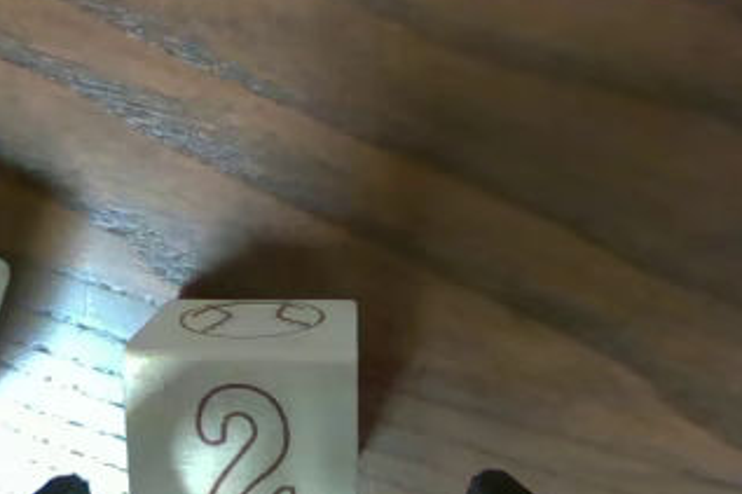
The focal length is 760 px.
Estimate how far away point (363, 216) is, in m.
0.120
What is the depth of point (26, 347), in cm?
13.0
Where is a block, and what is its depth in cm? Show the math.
Location: (242, 366)
Edge pixels: (127, 431), (356, 431)
Size in pixels = 356 - 127 = 229 px
Real size ≈ 3.0 cm
Distance = focal length · real size / size in pixels = 760 · 3.0 / 229 = 10.0 cm
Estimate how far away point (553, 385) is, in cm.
12.2
